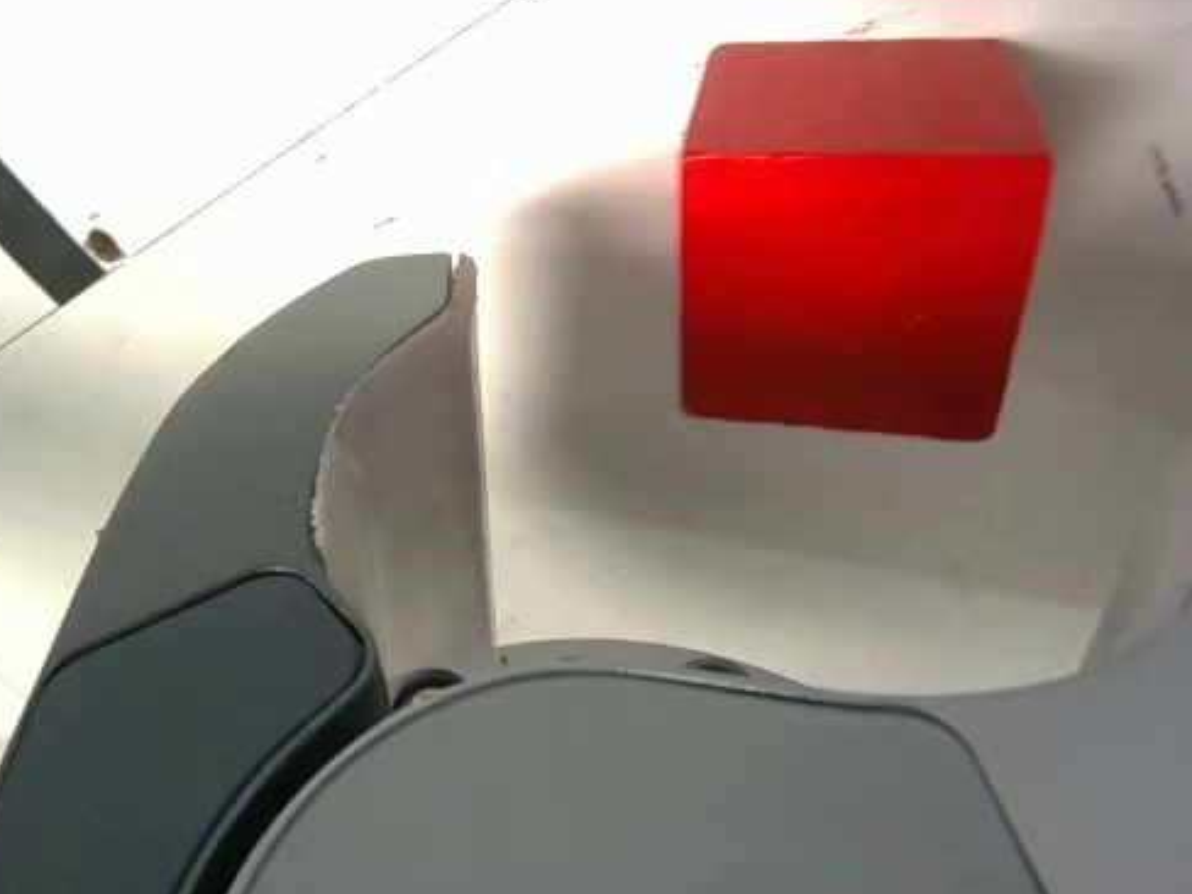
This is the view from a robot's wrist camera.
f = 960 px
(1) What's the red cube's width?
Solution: Approx. 3.7 cm
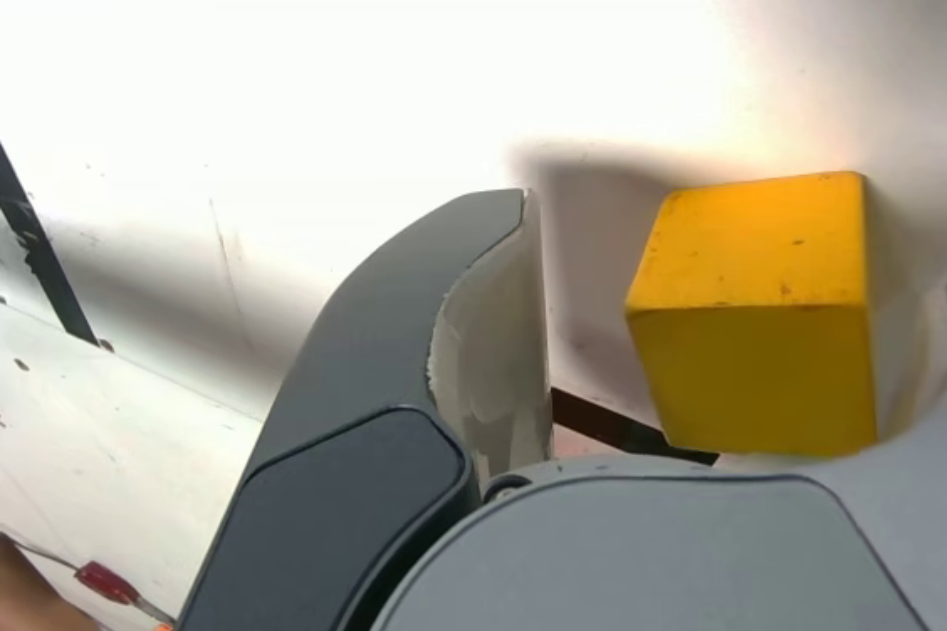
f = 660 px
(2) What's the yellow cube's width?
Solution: Approx. 3.8 cm
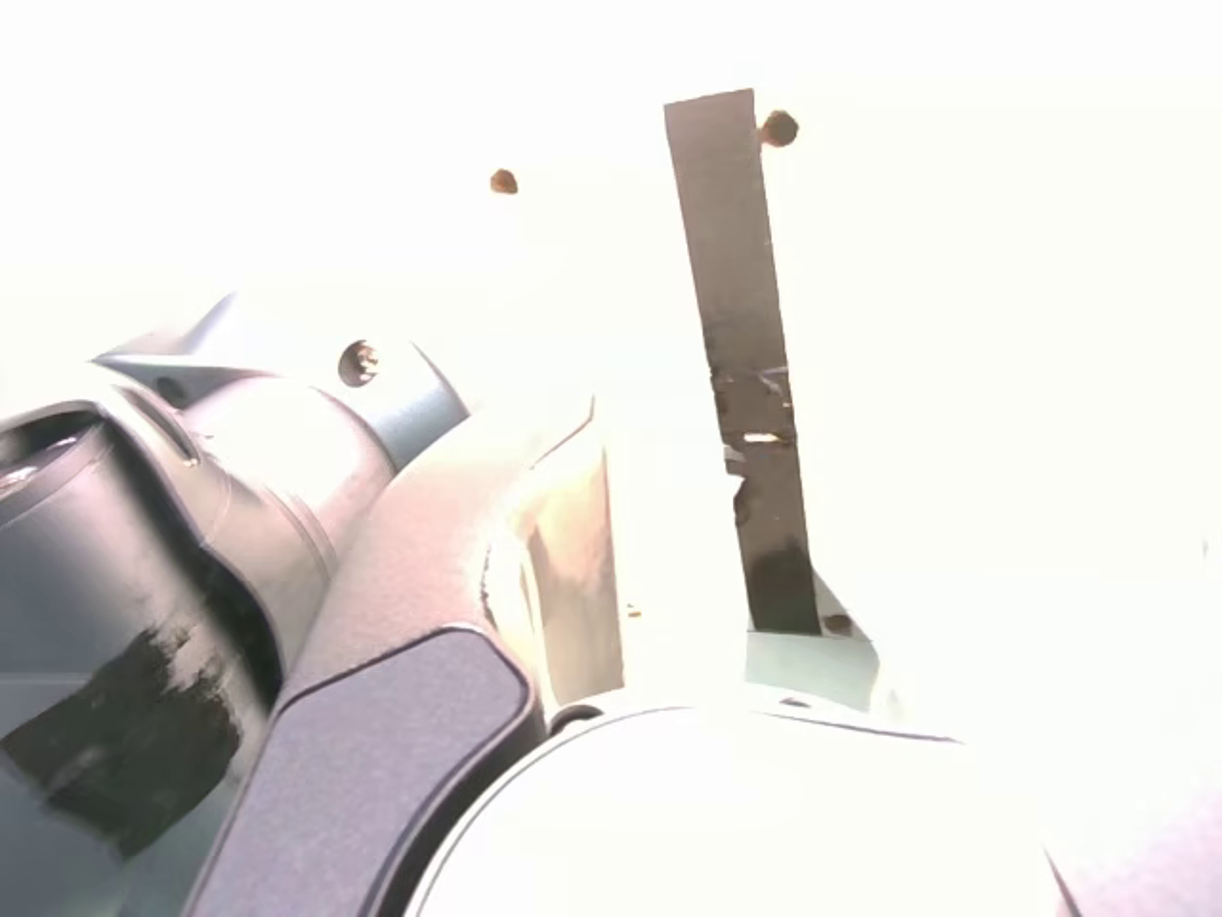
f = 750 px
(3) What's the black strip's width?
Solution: Approx. 1.9 cm
